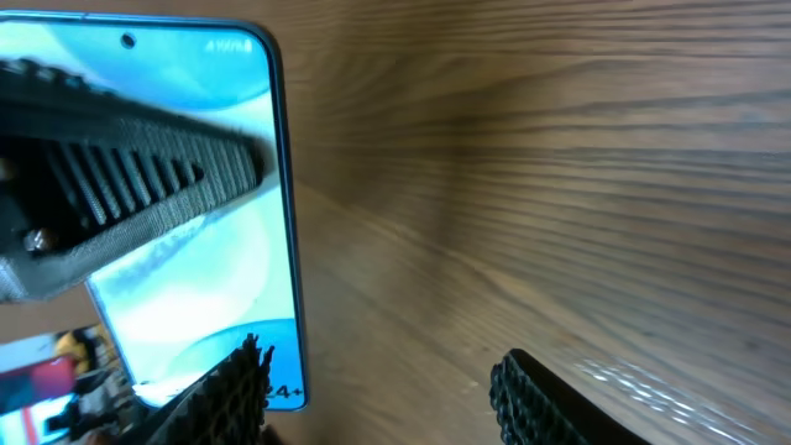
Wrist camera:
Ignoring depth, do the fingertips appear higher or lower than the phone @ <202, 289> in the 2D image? lower
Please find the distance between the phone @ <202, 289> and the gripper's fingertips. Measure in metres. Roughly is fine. 0.08
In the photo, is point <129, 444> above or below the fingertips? below
